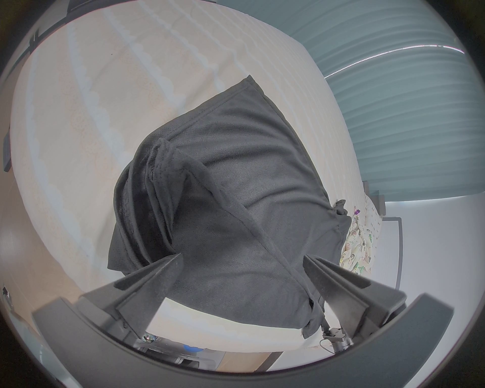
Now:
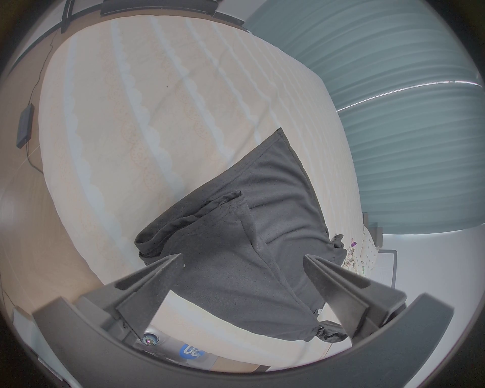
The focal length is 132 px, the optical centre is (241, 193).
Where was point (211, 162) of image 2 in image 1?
[156, 111]
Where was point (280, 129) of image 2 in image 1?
[249, 76]
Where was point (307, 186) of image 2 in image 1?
[294, 140]
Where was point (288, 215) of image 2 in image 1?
[272, 172]
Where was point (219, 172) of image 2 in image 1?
[167, 121]
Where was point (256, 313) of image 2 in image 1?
[246, 298]
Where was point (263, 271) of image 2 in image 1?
[246, 244]
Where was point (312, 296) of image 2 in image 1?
hidden
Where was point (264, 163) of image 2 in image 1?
[230, 110]
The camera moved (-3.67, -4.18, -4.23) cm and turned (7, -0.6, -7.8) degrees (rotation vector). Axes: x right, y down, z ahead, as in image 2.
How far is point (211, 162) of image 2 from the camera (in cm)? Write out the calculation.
Same point in image 1: (156, 111)
Lens distortion: too large to triangulate
Depth by eye ≈ 15.8 cm
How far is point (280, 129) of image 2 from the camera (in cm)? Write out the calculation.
Same point in image 1: (249, 76)
Lens distortion: too large to triangulate
Depth by eye ≈ 25.0 cm
